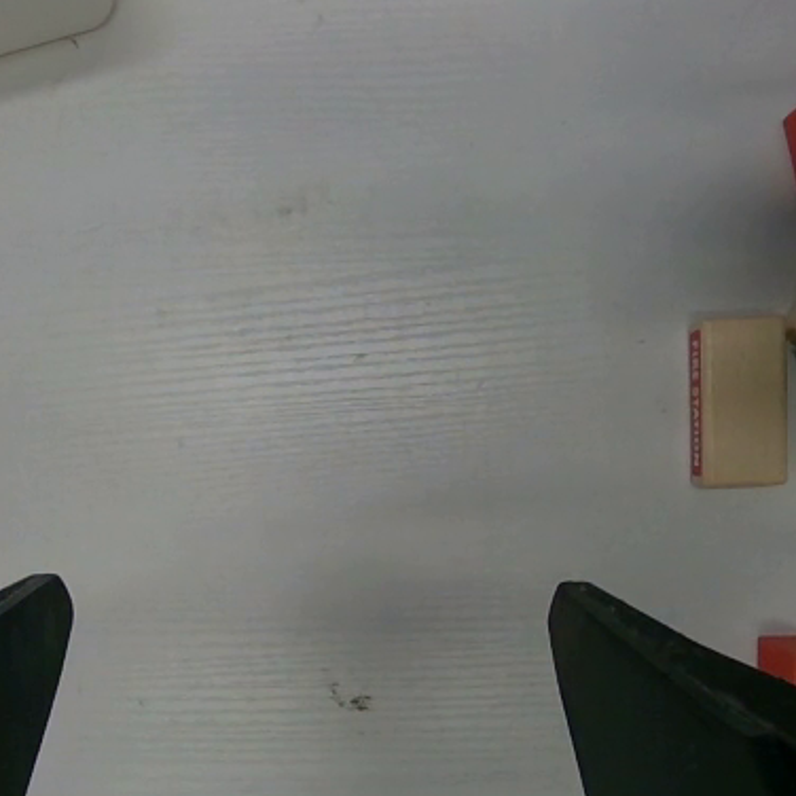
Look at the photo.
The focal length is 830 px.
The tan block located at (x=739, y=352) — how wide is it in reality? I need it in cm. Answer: 3.2
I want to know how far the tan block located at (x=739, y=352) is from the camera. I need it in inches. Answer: 11.4
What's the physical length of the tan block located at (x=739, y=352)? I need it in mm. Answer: 59
